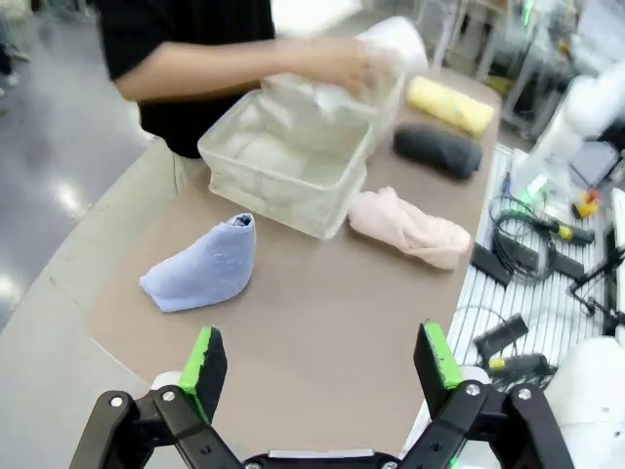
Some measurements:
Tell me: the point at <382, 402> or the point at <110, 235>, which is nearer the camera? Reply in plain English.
Of the point at <382, 402> and the point at <110, 235>, the shallower in depth is the point at <382, 402>.
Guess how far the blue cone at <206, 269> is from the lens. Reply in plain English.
The z-distance from the camera to the blue cone at <206, 269> is 505 mm.
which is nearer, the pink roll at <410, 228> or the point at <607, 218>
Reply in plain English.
Between the pink roll at <410, 228> and the point at <607, 218>, the lens is nearest to the pink roll at <410, 228>.
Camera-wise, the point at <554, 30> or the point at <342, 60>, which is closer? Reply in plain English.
Measured from the camera, the closer of the point at <554, 30> and the point at <342, 60> is the point at <342, 60>.
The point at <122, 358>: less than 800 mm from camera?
Yes
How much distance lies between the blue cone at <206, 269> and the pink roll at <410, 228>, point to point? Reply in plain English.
distance from the blue cone at <206, 269> to the pink roll at <410, 228> is roughly 345 mm
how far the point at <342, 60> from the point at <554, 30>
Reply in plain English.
Straight-line distance, the point at <342, 60> to the point at <554, 30>: 2613 mm.
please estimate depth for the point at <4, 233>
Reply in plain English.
The distance from the camera to the point at <4, 233> is 1604 mm.
